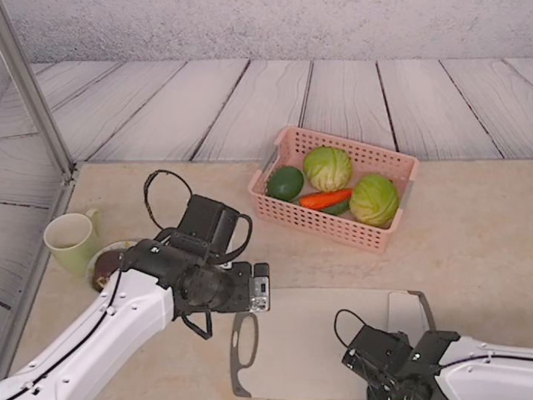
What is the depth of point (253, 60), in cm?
108.3
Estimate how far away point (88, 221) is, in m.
1.010
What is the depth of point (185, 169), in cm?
124.3
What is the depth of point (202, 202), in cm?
66.8
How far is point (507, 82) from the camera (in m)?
1.120
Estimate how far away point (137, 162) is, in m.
1.257
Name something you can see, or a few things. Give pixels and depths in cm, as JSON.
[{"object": "pink plastic basket", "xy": [293, 144], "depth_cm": 122.1}, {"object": "green avocado", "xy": [284, 182], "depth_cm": 114.4}, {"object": "orange carrot", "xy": [316, 202], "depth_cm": 112.9}]
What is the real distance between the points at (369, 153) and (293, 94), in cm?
19.7
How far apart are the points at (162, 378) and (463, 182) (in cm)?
72.0
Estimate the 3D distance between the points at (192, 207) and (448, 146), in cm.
74.4
